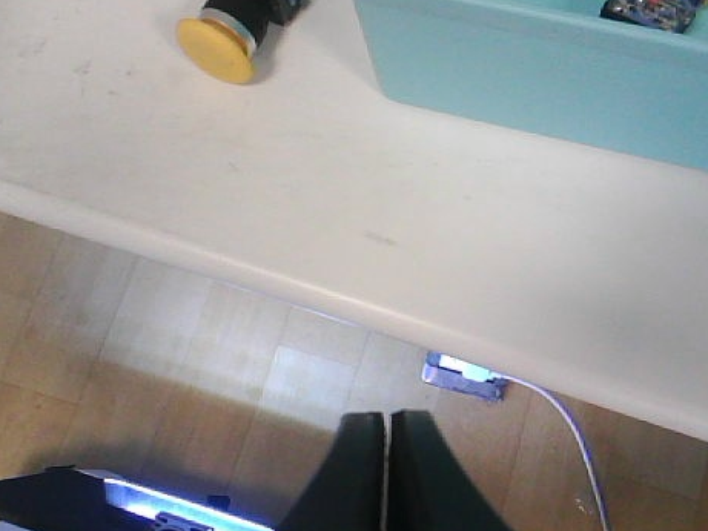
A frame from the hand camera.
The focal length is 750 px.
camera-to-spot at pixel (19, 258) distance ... 1.2 meters
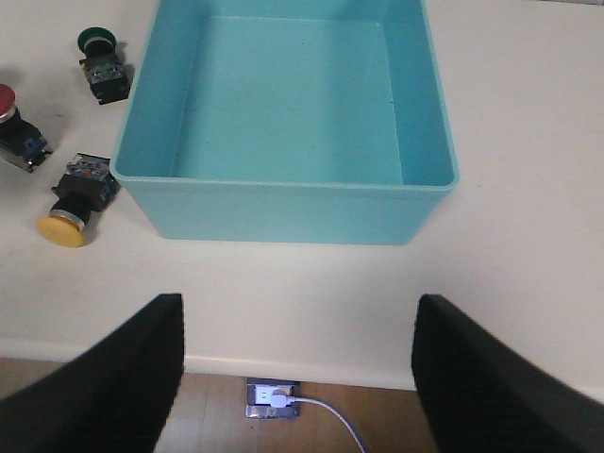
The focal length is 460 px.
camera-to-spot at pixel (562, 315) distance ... 0.4 meters
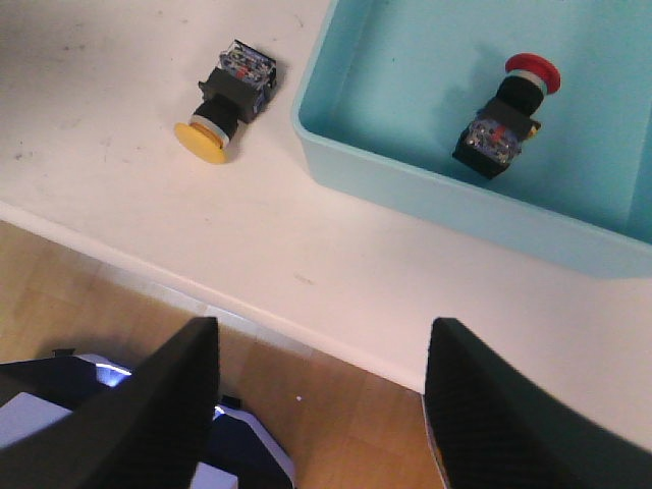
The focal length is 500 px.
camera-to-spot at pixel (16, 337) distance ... 1.1 meters
